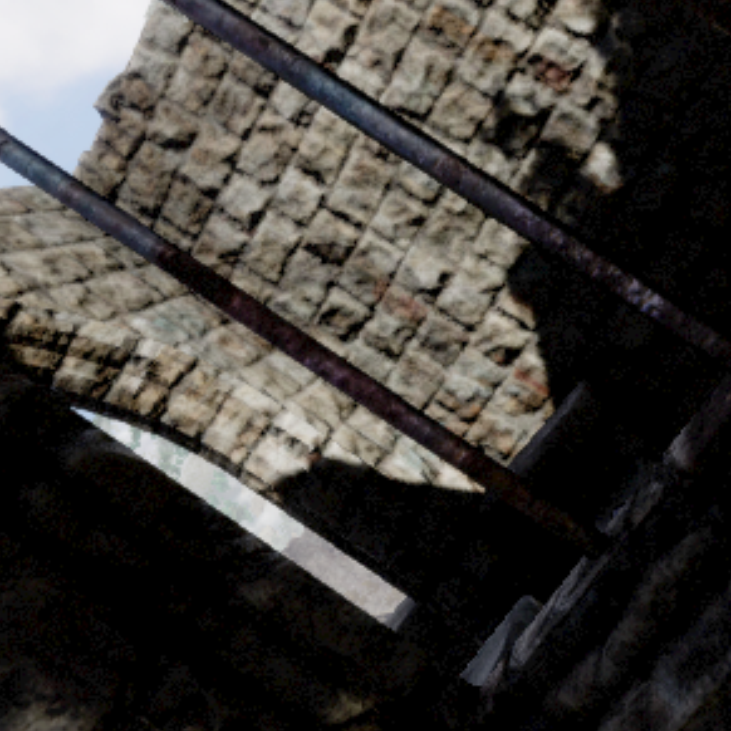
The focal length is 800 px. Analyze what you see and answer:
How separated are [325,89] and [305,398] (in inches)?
200

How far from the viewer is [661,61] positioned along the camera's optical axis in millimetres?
5725

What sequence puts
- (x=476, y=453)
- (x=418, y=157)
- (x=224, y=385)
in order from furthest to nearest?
(x=224, y=385) > (x=476, y=453) > (x=418, y=157)

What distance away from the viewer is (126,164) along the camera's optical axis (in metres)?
7.27

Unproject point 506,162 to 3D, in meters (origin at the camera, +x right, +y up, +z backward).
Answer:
(1.14, 1.63, -6.26)

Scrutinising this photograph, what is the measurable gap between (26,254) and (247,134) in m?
2.05

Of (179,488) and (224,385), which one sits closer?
(179,488)

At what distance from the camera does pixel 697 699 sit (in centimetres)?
97

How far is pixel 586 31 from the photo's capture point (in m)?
5.83

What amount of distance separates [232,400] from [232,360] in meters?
0.62

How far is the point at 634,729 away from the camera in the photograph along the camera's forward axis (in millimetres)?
1054

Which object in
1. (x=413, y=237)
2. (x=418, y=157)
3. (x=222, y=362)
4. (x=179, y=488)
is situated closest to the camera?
(x=418, y=157)

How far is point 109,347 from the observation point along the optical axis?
5349 millimetres

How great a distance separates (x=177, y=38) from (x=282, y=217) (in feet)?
5.55

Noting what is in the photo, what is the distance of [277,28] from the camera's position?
6552 millimetres

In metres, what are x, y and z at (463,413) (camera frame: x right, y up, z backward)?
(0.87, -0.40, -6.90)

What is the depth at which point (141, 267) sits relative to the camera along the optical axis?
666 centimetres

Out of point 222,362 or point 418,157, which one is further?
point 222,362

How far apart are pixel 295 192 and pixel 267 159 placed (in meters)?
0.36

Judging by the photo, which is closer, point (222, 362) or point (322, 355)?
point (322, 355)

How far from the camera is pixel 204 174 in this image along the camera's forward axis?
23.2 feet

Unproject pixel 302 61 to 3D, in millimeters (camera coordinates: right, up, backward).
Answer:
(-85, 437, -1155)

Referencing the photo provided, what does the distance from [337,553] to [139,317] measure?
46.2 metres
